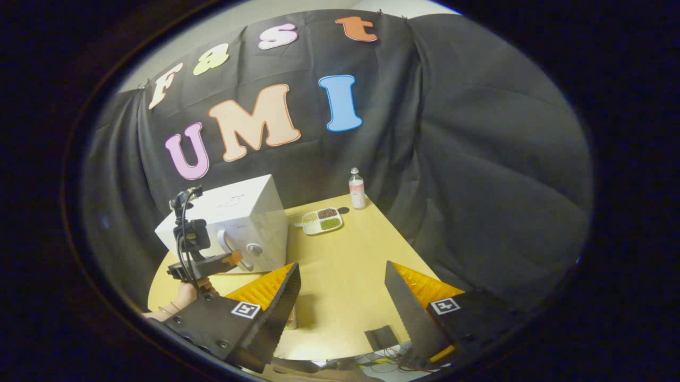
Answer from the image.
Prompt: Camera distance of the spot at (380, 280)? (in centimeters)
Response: It's about 38.8 cm away.

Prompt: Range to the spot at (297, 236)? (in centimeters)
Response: 62.0 cm from the camera.

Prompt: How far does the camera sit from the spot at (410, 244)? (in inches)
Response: Roughly 43.3 in.

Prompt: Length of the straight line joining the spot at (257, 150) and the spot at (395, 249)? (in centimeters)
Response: The distance is about 68.6 cm.

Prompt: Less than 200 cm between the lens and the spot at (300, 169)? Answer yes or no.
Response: Yes

